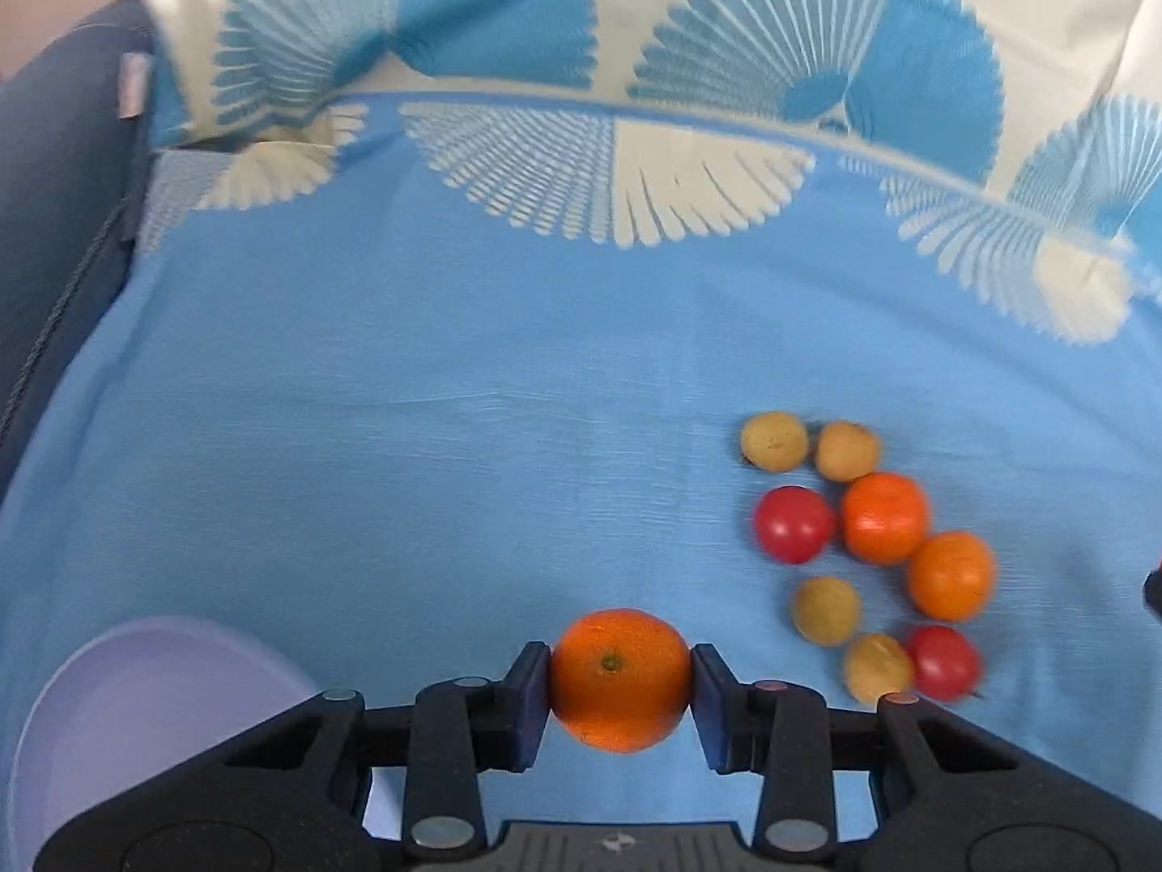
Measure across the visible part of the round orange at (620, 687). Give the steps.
True size ≈ 3.3 cm
Opposite edges: (620, 609), (620, 754)
Size in pixels = 754 − 609 = 145 px
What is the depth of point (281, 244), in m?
0.27
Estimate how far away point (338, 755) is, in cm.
7.2
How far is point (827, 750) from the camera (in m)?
0.08
